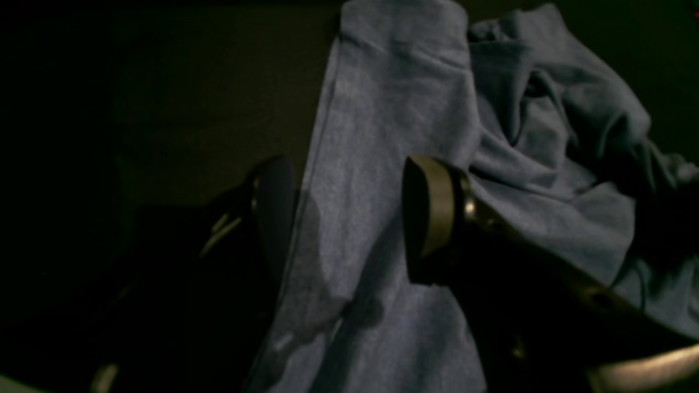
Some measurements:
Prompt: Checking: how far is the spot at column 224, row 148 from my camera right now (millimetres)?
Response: 223 millimetres

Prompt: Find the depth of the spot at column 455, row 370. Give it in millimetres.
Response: 194 millimetres

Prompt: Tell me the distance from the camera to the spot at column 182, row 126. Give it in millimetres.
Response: 223 millimetres

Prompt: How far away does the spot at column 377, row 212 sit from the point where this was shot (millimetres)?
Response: 219 millimetres

